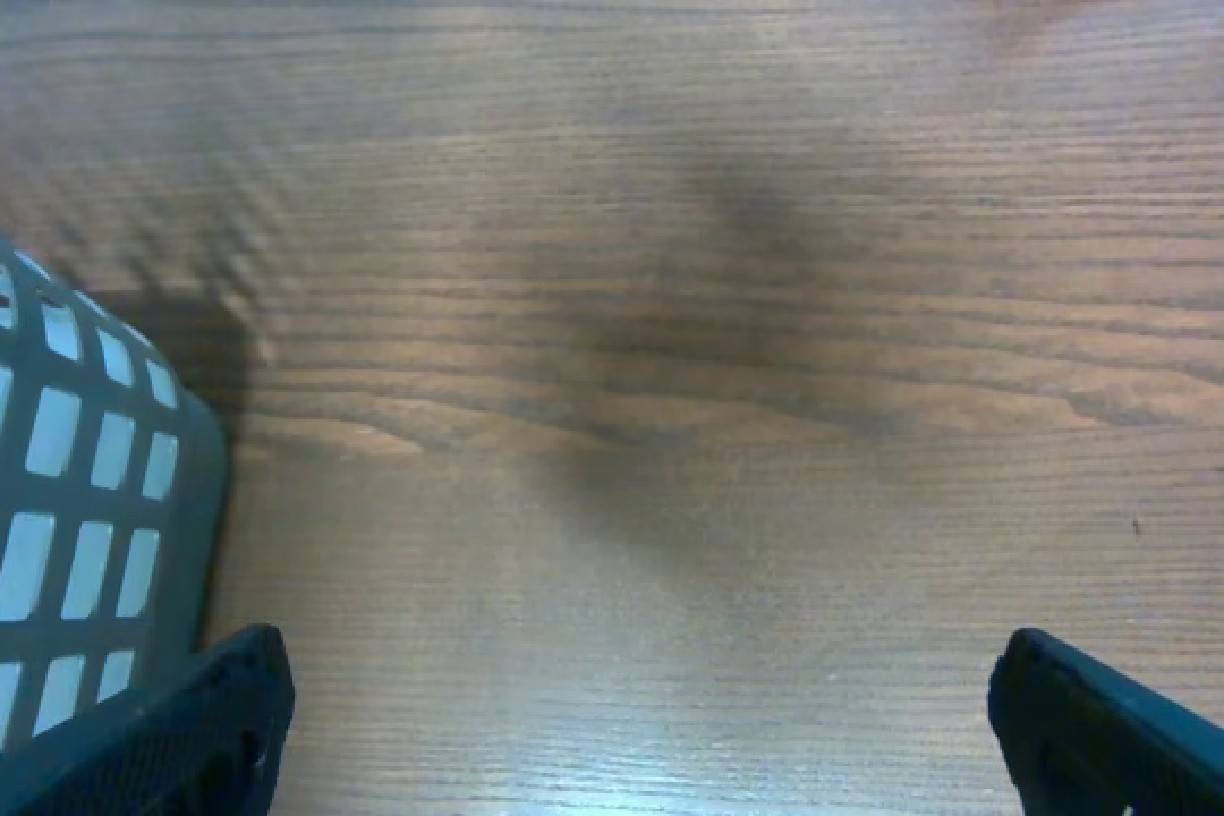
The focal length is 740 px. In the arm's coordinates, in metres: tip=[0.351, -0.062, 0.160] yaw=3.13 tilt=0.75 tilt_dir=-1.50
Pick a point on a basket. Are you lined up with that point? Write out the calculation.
Basket: pixel (64, 443)
Spot straight below the gripper: (666, 646)
Gap right in the picture ≈ -0.156 m
Gap up in the picture ≈ 0.051 m
Picture right, in the arm's axes = (cos(yaw), sin(yaw)) = (cos(3.13), sin(3.13)) = (-1.000, 0.012)
Picture up, in the arm's axes = (-sin(yaw), cos(yaw)) = (-0.012, -1.000)
Move = gap right × picture right + gap up × picture up = -0.156 × (-1.000, 0.012) + 0.051 × (-0.012, -1.000) = (0.155, -0.053) m
New position = tip + move = (0.351, -0.062) + (0.155, -0.053) = (0.506, -0.115) m
Distance to move = √(0.155² + (-0.053)²) = 0.164 m
Lined up (within 0.02 m)? 0.164 ≥ 0.02, so no
